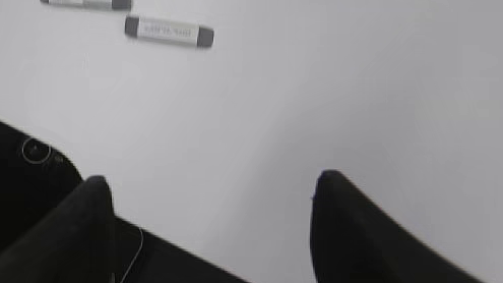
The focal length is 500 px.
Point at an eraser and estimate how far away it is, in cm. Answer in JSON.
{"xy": [145, 29], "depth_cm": 36.2}
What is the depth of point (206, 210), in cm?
37.2
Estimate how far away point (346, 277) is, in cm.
9.8
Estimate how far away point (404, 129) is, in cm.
38.1
